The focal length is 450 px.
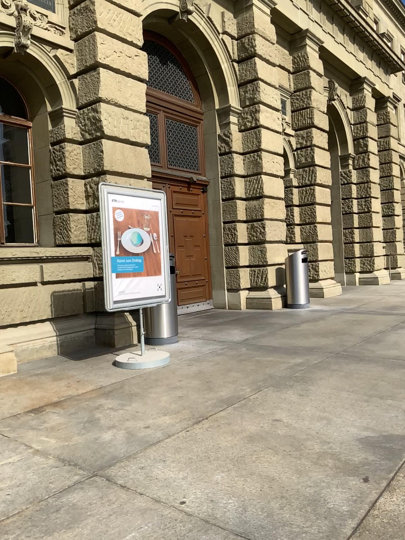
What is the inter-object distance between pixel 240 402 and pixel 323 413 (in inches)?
26.7

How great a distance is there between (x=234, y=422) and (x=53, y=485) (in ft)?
4.24

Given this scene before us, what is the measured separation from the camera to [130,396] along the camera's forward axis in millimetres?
3924

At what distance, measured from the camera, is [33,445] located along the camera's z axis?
2.92m

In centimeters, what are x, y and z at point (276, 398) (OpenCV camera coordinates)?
(60, 108, 362)

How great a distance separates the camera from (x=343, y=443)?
2723mm

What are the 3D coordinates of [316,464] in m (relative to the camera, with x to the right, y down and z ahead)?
(0.64, 1.11, 2.49)

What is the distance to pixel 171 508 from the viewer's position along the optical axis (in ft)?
7.06

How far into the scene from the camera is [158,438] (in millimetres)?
2977

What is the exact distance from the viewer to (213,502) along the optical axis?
7.17 ft

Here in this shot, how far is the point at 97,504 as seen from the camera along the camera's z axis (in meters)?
2.23

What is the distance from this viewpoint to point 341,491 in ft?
7.24

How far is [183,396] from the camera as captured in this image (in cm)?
386

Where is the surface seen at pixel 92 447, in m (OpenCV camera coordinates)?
(-0.70, 1.17, 2.88)
